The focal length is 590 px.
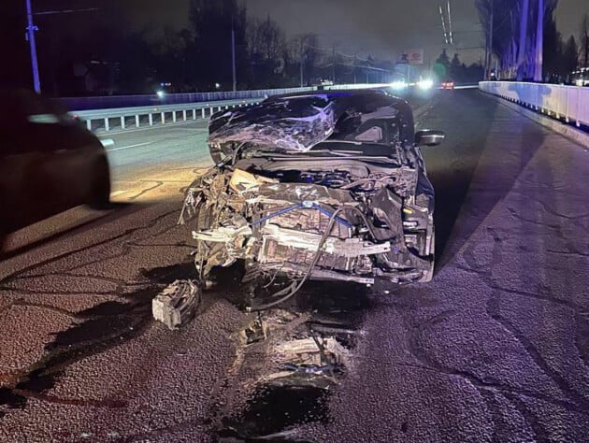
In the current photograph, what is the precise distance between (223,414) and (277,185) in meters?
2.30

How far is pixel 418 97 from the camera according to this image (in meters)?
54.1

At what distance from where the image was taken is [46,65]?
6244 centimetres

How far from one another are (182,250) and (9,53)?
5907 cm

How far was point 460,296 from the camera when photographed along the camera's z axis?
16.6 feet

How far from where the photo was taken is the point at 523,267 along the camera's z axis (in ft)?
19.2

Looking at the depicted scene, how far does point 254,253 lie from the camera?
5.34m

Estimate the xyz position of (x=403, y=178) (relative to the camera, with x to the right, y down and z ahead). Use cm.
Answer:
(96, -38, 517)

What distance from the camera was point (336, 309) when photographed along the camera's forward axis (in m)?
4.81

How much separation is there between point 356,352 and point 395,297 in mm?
1184

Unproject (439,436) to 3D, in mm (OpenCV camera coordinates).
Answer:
(758, 1123, 3053)

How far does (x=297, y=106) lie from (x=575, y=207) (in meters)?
4.63

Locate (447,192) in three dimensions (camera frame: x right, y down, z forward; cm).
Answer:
(255, -49, 977)

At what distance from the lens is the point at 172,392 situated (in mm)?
3551

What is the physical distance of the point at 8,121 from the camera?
697cm

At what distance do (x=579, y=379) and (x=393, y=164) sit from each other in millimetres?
2427

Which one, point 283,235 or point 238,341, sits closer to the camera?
point 238,341

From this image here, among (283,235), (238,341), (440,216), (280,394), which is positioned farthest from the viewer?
(440,216)

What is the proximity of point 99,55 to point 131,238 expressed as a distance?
2801 inches

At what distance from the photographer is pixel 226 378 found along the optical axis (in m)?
3.70

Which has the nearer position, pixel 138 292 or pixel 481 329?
pixel 481 329

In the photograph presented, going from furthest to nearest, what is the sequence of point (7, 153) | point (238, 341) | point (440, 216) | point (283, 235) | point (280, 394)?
point (440, 216) → point (7, 153) → point (283, 235) → point (238, 341) → point (280, 394)

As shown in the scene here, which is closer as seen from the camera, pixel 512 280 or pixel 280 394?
pixel 280 394
